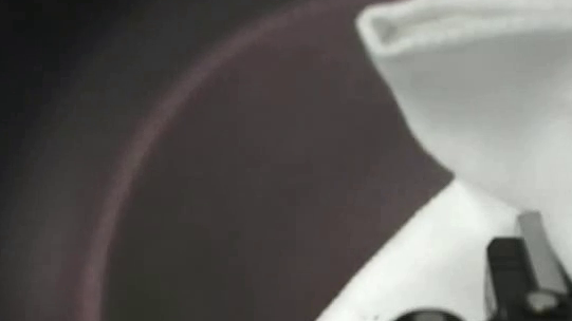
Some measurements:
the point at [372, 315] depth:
18.4 cm
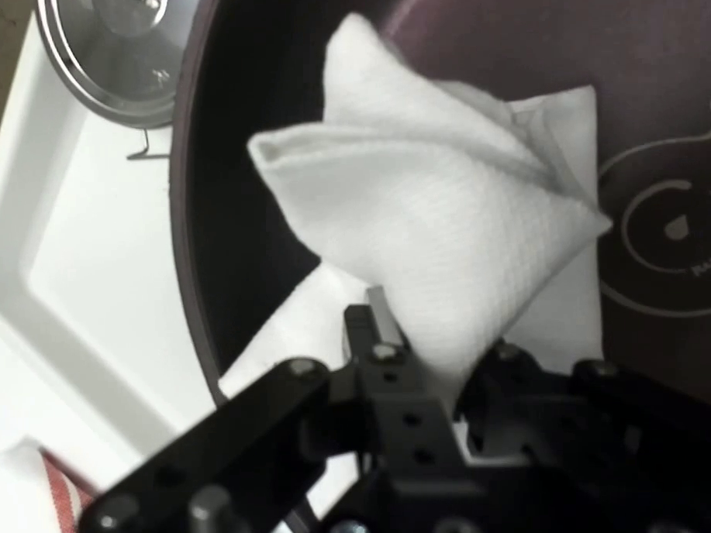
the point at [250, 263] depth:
22.2 cm
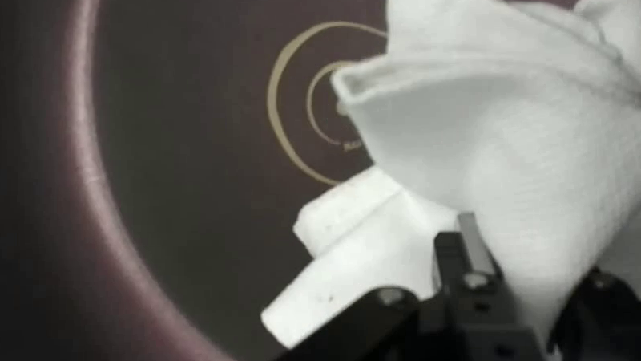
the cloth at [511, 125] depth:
13.5 cm
